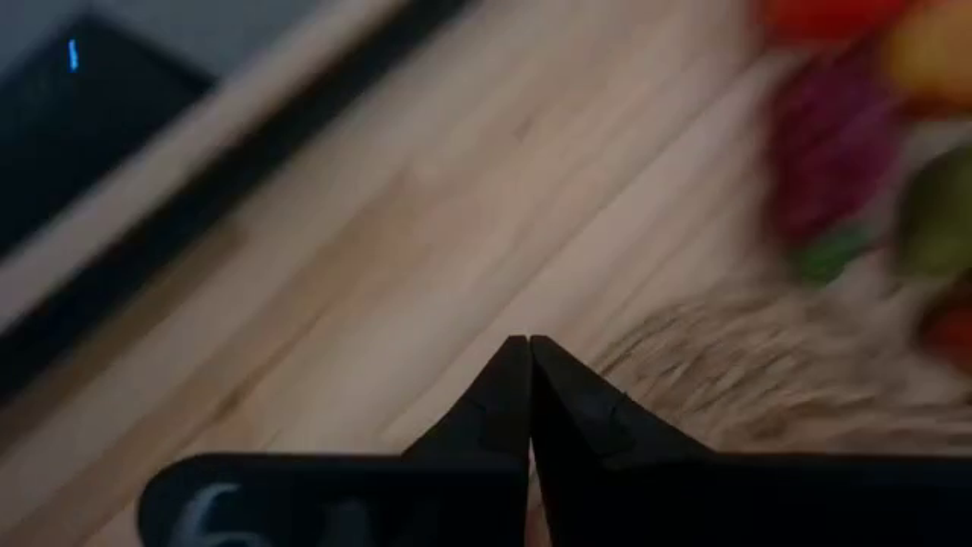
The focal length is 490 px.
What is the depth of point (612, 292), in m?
0.28
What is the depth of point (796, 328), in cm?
30.9
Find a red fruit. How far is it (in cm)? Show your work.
Pixel: (825, 28)
Edges: (766, 21), (890, 21)
Apparent span = 890 - 766 = 124 px
Actual span ≈ 6.9 cm
Depth = focal length * actual span / apparent span = 490 * 6.9 / 124 = 27.3 cm
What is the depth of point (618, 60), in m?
0.27
